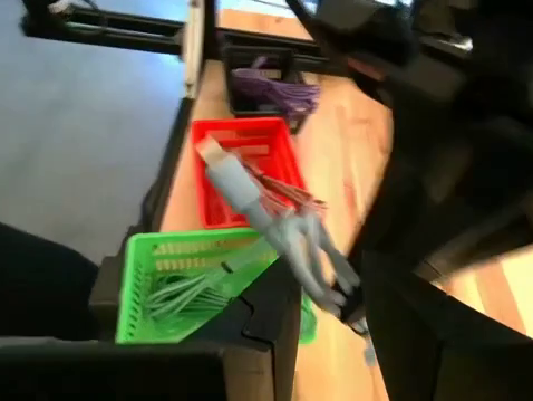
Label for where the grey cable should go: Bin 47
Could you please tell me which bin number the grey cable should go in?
Bin 47
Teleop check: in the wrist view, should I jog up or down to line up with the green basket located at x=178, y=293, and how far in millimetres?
down: 141
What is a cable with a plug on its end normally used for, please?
Charging or connecting devices
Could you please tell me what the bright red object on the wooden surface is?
A plastic basket
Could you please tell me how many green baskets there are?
One
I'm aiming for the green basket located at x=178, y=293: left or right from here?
left
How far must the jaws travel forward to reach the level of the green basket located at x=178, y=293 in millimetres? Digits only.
187
